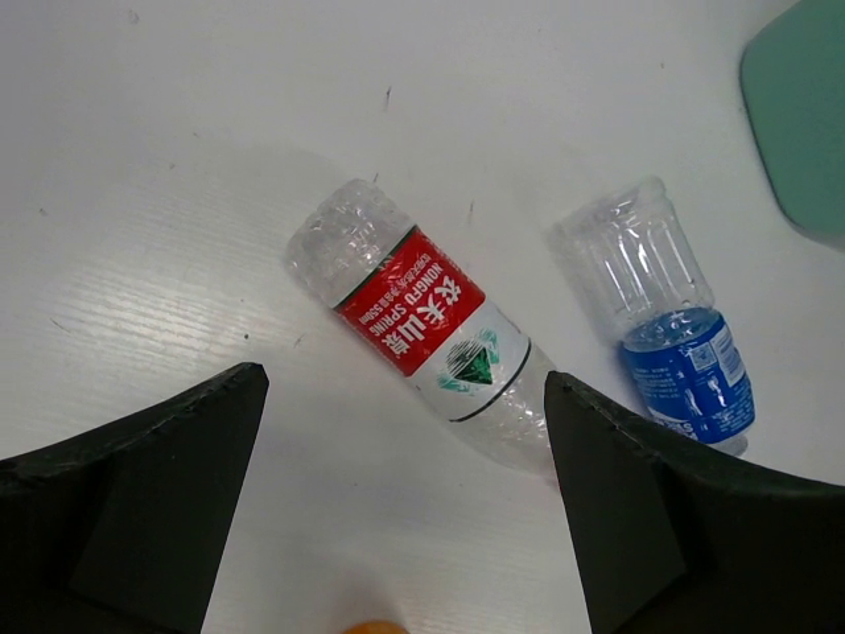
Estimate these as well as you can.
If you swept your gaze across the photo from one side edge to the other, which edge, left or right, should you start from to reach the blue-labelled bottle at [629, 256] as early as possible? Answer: Right
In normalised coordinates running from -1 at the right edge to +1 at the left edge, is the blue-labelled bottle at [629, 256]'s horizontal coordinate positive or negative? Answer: Negative
